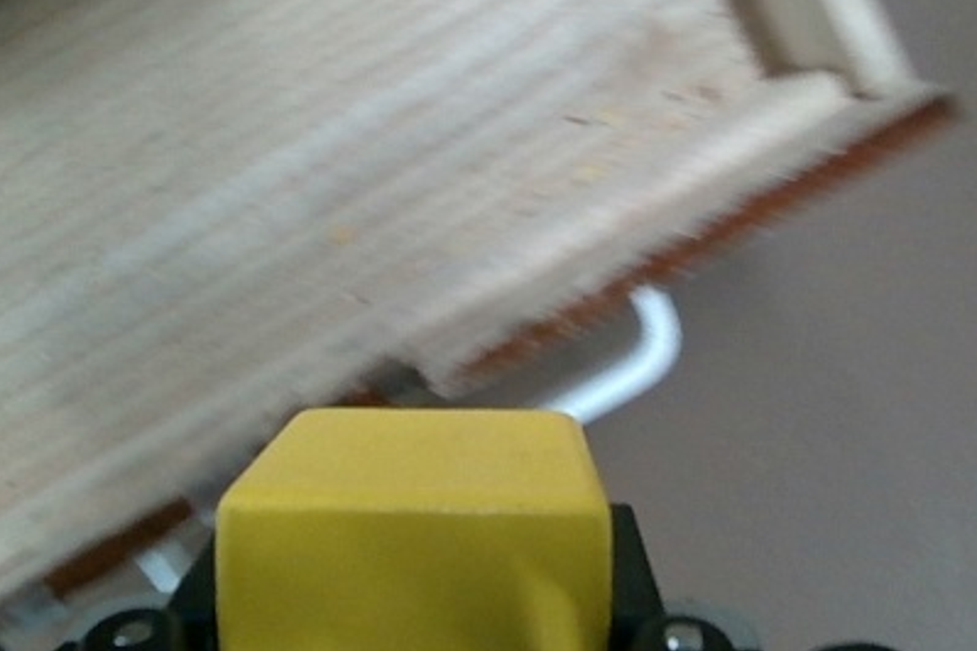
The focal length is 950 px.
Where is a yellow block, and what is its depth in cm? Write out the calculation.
Position in the image: (415, 554)
Edge pixels: (219, 600), (608, 600)
Span in pixels = 608 − 219 = 389 px
Actual span ≈ 4.9 cm
Depth = focal length × actual span / span in pixels = 950 × 4.9 / 389 = 12.0 cm
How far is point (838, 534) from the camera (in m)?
0.420
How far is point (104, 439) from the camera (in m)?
0.291
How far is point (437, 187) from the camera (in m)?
0.285
